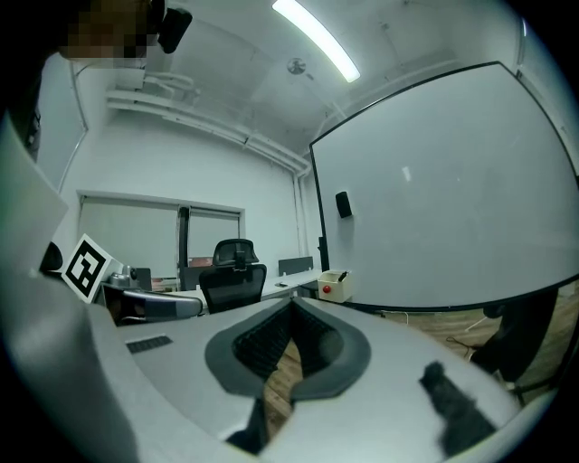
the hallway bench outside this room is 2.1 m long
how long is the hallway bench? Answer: 2.1 m
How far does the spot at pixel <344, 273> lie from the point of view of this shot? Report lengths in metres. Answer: The depth is 0.48m.
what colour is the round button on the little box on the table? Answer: red
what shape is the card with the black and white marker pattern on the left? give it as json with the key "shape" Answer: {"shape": "square"}
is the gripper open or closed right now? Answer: looks open, with a gap between the jaws
